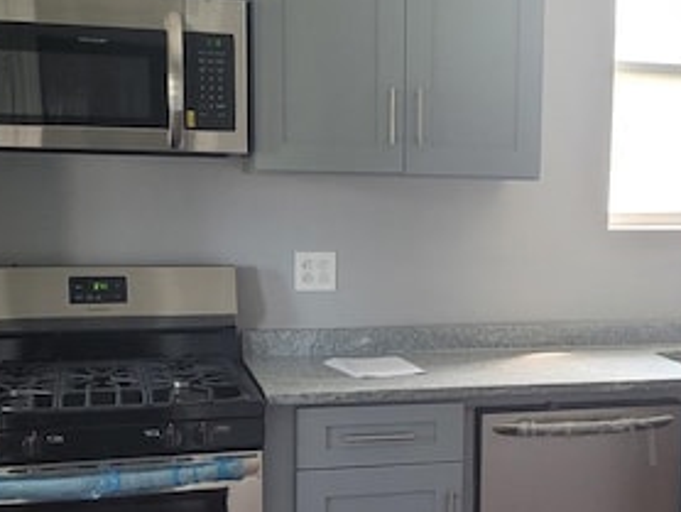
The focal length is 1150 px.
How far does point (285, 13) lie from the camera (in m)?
3.02

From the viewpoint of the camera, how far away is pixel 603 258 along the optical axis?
11.7 feet

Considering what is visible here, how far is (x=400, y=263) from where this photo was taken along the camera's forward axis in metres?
3.42

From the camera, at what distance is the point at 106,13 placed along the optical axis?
2.88 metres

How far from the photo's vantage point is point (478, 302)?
3.48 m

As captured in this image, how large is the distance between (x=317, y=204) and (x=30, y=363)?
34.5 inches

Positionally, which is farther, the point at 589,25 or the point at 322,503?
the point at 589,25

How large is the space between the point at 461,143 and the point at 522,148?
18 centimetres

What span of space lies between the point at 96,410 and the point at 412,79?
1.17 metres

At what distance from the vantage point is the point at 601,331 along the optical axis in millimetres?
3553

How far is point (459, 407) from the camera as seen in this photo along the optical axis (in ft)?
9.54

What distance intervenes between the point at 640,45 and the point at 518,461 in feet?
4.88

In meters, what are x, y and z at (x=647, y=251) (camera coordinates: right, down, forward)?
(0.98, -0.02, 3.59)

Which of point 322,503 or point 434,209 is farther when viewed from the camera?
point 434,209

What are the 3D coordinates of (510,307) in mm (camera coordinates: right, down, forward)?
(521, 157, 3505)

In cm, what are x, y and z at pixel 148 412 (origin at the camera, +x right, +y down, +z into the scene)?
(-43, 36, 270)

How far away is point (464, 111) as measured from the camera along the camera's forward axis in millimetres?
3128

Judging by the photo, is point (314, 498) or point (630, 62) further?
point (630, 62)

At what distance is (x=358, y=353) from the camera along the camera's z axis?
3.38 m

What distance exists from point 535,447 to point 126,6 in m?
1.48

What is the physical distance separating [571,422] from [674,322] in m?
0.82
